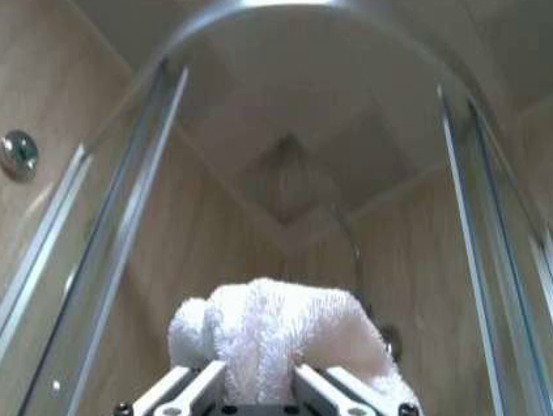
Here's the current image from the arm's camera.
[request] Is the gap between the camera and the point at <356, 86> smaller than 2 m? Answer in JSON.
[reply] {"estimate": true}
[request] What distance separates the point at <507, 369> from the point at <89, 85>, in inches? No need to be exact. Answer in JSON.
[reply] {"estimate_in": 45}
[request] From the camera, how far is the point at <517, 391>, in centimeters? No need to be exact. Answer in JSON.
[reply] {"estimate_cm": 55}
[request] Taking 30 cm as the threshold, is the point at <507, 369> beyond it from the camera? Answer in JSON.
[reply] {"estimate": true}
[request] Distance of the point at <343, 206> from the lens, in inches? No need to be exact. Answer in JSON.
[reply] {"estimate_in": 60}
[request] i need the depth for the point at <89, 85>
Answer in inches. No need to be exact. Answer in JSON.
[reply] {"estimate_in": 48}
